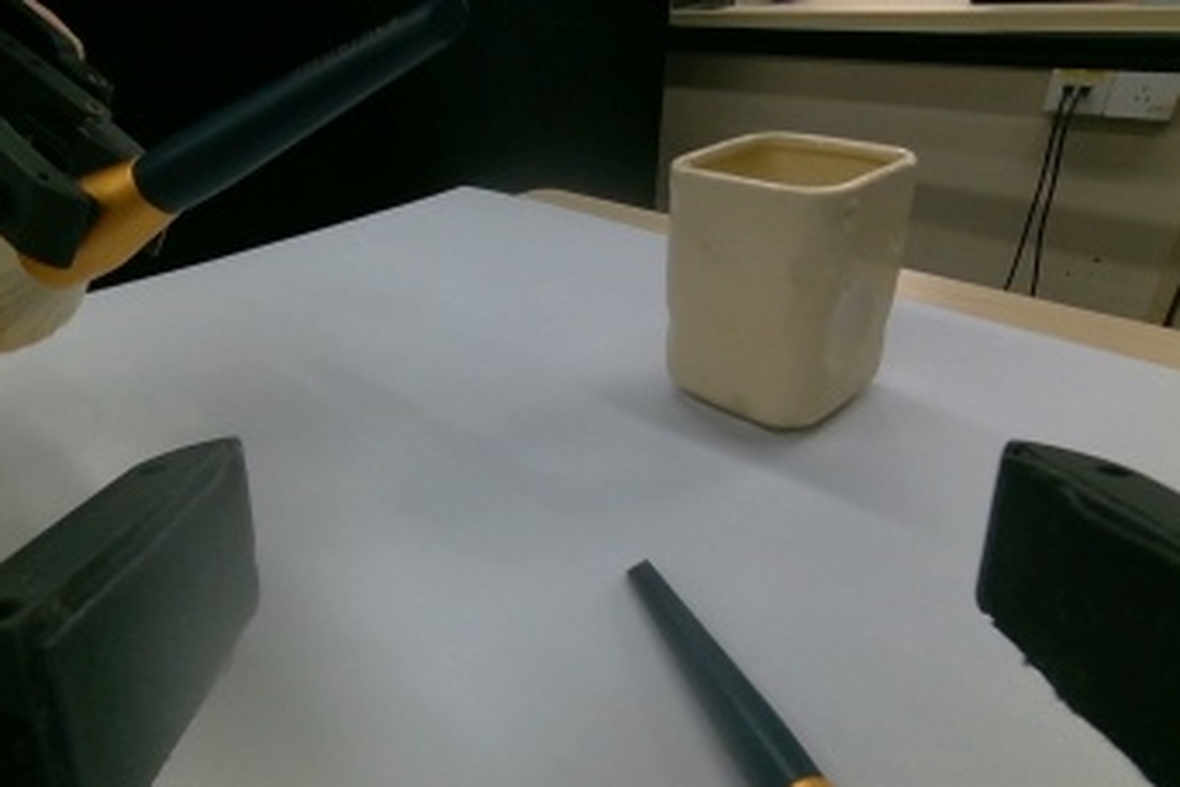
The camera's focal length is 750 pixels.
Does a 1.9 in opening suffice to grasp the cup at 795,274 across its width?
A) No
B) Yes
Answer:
A
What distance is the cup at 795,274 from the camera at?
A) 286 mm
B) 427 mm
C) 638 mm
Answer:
A
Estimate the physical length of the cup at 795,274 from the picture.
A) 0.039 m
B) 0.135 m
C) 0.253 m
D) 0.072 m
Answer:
B
